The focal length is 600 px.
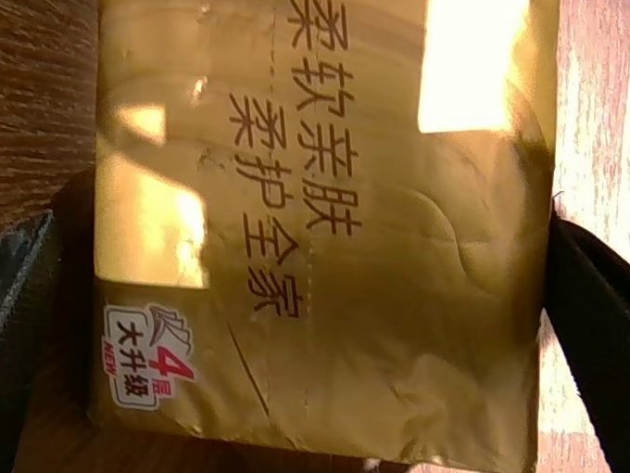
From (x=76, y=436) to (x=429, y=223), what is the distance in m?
0.085

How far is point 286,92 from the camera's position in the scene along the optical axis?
3.83 inches

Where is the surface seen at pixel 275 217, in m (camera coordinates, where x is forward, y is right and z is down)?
(0.100, -0.007, -0.003)

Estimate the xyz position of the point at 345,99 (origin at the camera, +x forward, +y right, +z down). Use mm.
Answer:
(97, 5, -22)

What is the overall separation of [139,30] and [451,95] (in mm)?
53

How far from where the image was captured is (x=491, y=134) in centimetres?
10.1

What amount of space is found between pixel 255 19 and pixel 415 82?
0.028 metres

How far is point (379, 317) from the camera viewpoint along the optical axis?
0.338 feet

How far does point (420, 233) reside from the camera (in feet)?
0.331

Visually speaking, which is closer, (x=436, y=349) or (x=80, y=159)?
(x=436, y=349)

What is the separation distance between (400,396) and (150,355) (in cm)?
4.5

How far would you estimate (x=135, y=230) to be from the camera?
0.103 metres

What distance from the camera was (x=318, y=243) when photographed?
3.96 inches

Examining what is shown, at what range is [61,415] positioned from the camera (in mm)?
117

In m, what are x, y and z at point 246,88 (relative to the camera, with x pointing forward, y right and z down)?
(0.098, -0.011, -0.024)

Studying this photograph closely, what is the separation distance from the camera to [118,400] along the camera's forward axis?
109mm

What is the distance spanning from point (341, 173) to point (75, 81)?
0.309 feet

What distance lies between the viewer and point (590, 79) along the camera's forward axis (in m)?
0.167

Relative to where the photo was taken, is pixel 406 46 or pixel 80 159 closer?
pixel 406 46

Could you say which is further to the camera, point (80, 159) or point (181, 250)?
point (80, 159)
